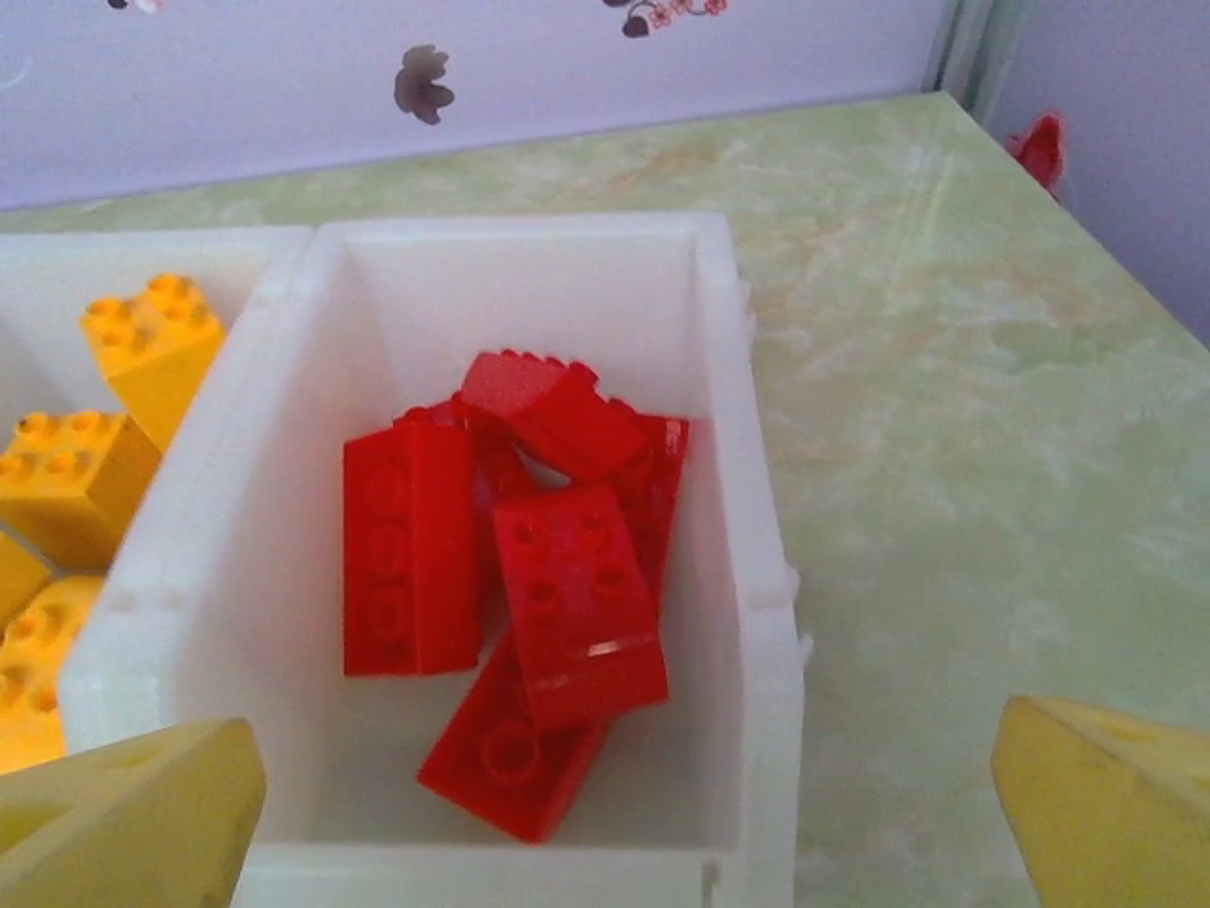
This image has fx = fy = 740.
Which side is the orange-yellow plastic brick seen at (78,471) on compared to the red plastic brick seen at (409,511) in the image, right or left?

Left.

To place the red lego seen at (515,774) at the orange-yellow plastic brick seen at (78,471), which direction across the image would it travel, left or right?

Left.

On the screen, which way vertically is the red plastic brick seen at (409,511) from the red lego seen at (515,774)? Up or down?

Up.

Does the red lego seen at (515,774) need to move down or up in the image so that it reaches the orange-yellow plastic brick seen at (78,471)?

Up.

